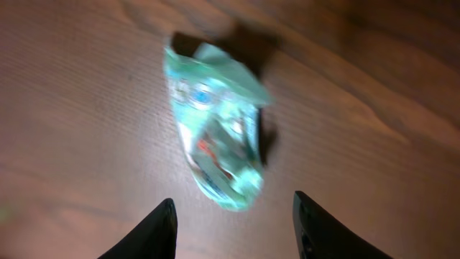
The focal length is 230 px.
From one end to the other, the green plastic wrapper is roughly 4 in.
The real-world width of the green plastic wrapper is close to 2 in.
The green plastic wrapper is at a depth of 5 in.
